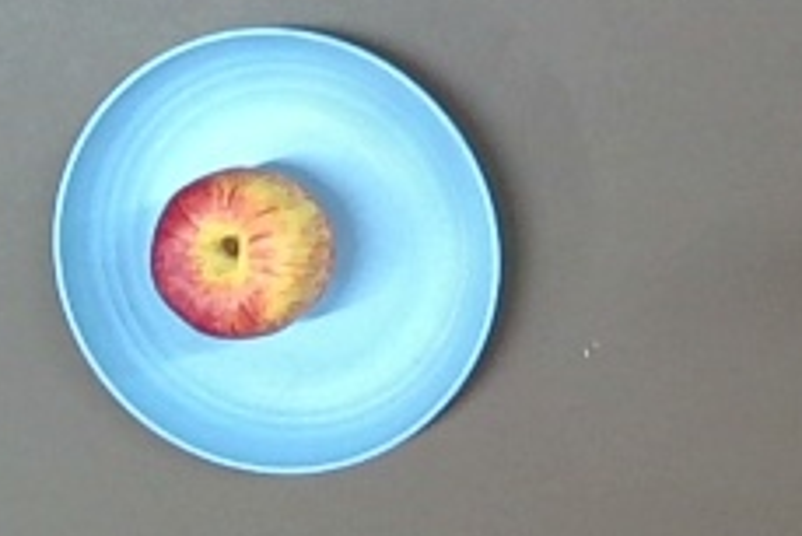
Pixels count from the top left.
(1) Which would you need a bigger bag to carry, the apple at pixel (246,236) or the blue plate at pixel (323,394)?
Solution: the blue plate
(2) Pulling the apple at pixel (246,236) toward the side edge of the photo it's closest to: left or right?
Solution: left
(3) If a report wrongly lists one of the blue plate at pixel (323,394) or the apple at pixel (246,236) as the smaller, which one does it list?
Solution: the blue plate
